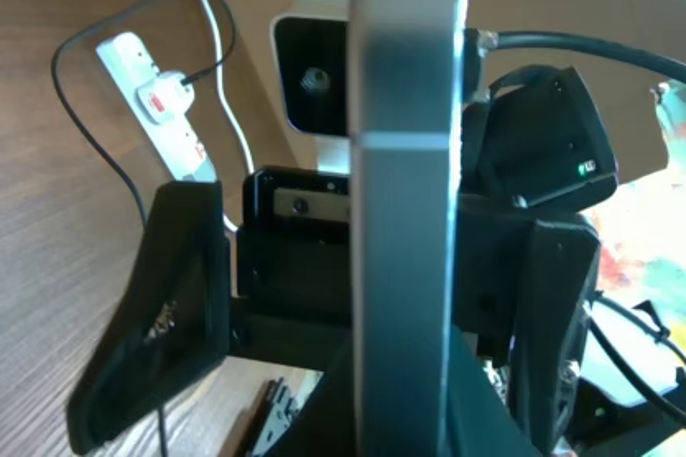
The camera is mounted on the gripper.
Query: Determine the physical width of the white plug at (x=165, y=96). A rough figure will do. Tell me briefly.
Result: Roughly 5 cm.
Query: I want to know how far the white plug at (x=165, y=96) is from the camera. A rough figure will do. Tell me briefly.
Result: 59 cm from the camera.
Query: Please report the distance between the lens and the white power strip at (x=124, y=55). A rough figure will do. Answer in a sentence.
Result: It's about 59 cm away.
Query: Please determine how far apart the white plug at (x=165, y=96) and the white power strip at (x=124, y=55) are. A rough figure will do. Tell me briefly.
Result: Straight line: 6 cm.
